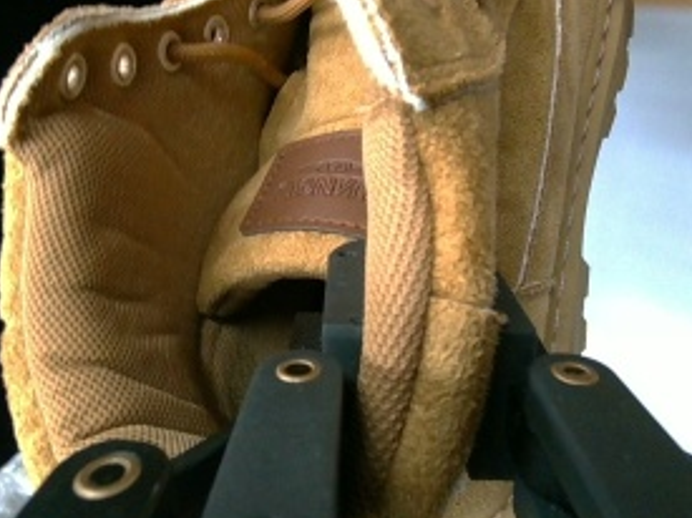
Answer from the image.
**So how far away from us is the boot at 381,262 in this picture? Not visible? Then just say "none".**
Estimated at 8.0 cm.

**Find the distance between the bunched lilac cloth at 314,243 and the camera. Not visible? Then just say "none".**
none

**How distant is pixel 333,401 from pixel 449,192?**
I get 3.3 cm.

